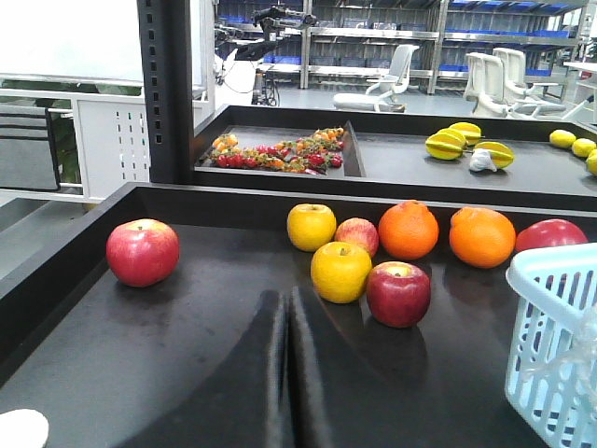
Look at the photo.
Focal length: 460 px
Prompt: How far does the camera sit from the basket at pixel 551,345 in mm? A rough figure will do.
Response: 387 millimetres

Prompt: Can you tell if point 374,259 is closer to the camera than point 276,162?
Response: Yes

Prompt: Point 99,262 is how far from the camera in mm? A rough figure will do.
Response: 686 millimetres

Prompt: what's the real distance point 374,259 to the basket at pixel 551,345
In mm, please. A rough figure will do.
Response: 374 millimetres

